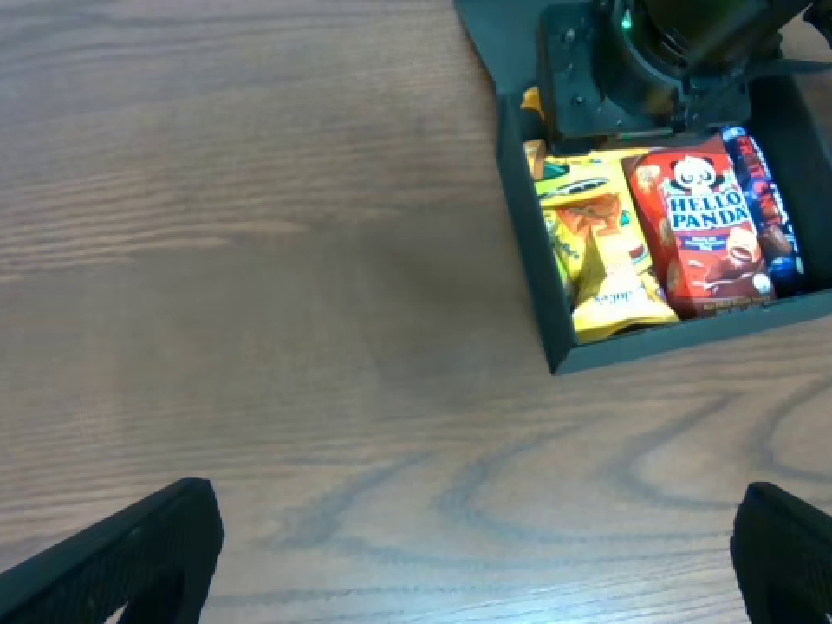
The along-axis distance from the fingertips to the Hello Panda box located at column 702, row 226 works out to 29 cm.
To center on the container located at column 702, row 330, the arm must translate right.
The side offset from the fingertips to the Hello Panda box located at column 702, row 226 works out to 15 cm to the right.
For the fingertips to be even with the container located at column 702, row 330, the arm must advance 22 cm.
